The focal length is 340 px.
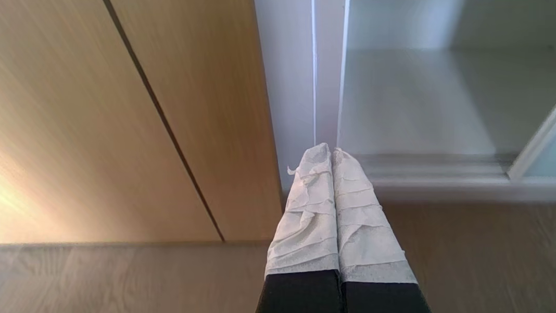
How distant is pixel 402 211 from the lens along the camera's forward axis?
0.921 metres

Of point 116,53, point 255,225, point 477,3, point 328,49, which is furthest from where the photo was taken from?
point 477,3

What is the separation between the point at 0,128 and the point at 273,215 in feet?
1.668

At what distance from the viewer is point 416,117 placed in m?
1.029

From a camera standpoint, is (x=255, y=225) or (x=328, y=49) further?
(x=255, y=225)

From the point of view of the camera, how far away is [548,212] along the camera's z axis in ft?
2.876

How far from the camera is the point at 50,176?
66.5cm

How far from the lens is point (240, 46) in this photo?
0.437m

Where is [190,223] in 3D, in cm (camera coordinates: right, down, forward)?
(-20.2, 15.6, 79.6)

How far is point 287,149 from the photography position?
77.7 cm

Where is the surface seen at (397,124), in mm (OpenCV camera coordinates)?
(365, -98, 1020)

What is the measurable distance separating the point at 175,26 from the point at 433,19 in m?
1.050

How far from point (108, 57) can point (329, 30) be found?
331 millimetres

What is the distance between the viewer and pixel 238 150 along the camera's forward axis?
23.38 inches

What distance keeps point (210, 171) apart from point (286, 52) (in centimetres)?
25.4

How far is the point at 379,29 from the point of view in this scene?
1206mm

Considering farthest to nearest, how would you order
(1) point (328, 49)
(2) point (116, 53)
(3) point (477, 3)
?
1. (3) point (477, 3)
2. (1) point (328, 49)
3. (2) point (116, 53)

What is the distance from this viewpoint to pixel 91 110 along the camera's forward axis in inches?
20.87

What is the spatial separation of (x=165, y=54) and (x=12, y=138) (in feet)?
1.121

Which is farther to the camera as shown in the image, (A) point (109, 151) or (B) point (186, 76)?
(A) point (109, 151)

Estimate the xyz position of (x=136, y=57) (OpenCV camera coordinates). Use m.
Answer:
(-0.182, -0.128, 0.455)

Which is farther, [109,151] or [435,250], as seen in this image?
[435,250]

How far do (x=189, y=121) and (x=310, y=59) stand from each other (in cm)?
23.1
